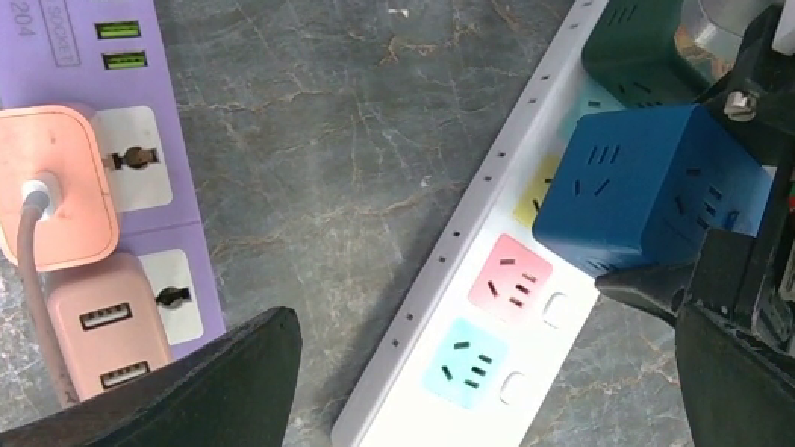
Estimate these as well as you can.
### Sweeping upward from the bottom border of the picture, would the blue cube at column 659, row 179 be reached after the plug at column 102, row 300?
yes

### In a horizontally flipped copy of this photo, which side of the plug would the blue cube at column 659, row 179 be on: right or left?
left

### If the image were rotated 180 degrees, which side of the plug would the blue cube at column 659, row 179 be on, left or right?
left

